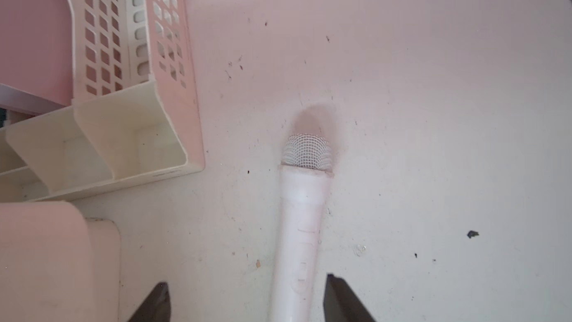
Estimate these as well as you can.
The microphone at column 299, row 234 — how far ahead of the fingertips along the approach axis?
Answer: about 4.3 inches
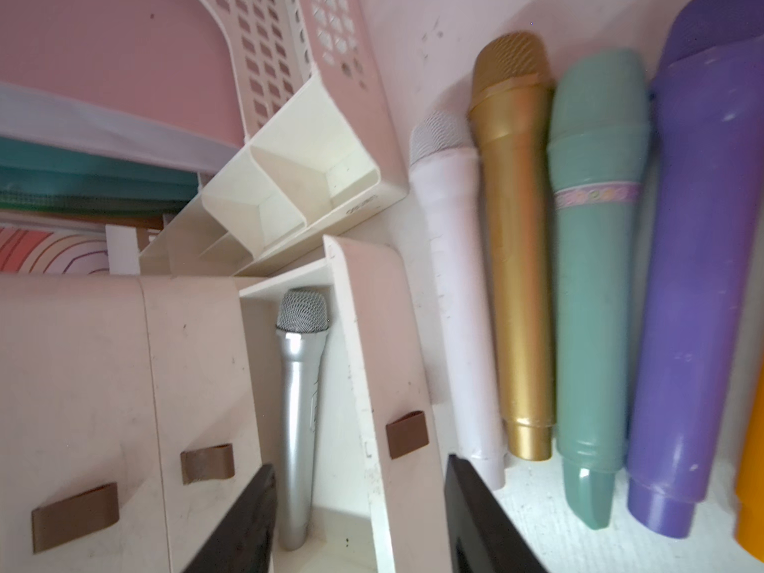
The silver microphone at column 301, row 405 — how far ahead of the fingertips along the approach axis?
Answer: about 7.0 inches
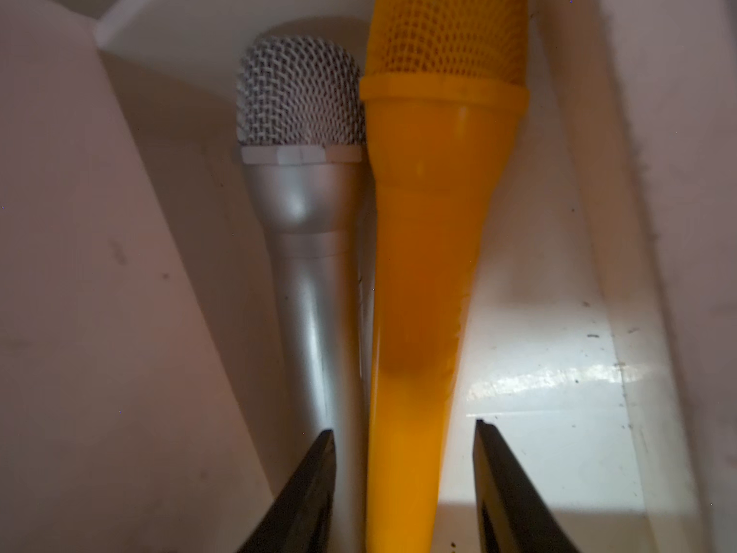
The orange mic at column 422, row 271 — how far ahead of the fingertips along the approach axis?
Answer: about 1.3 inches
